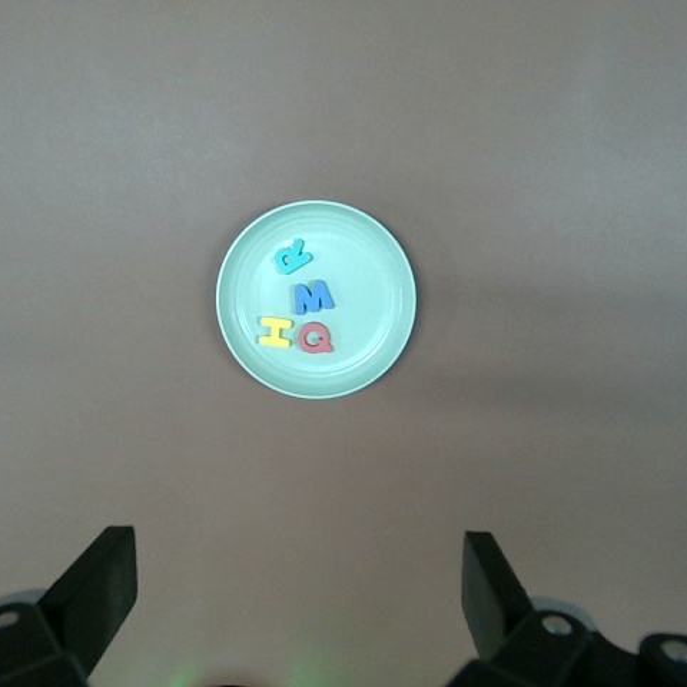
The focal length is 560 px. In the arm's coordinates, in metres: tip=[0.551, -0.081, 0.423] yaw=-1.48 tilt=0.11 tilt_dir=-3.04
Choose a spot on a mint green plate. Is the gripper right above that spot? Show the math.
Mint green plate: at (357, 258)
Where the gripper would land: (324, 328)
Offset right in the picture ≈ 0.034 m
Offset up in the picture ≈ 0.072 m
Picture right, in the arm's axes = (cos(yaw), sin(yaw)) = (cos(-1.48), sin(-1.48)) = (0.091, -0.996)
Picture up, in the arm's axes = (-sin(yaw), cos(yaw)) = (0.996, 0.091)
Move = offset right × picture right + offset up × picture up = 0.034 × (0.091, -0.996) + 0.072 × (0.996, 0.091) = (0.075, -0.027) m
Target = tip + move = (0.551, -0.081) + (0.075, -0.027) = (0.626, -0.108) m
Length of the move = √(0.075² + (-0.027)²) = 0.080 m
Lined up (within 0.02 m)? 0.080 ≥ 0.02, so no
